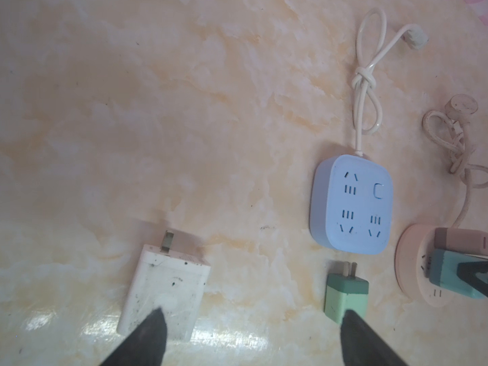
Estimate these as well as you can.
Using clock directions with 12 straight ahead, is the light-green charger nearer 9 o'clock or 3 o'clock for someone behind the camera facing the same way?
3 o'clock
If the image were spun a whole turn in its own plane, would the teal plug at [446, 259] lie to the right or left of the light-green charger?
Right
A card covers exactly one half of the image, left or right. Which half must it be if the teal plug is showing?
Left
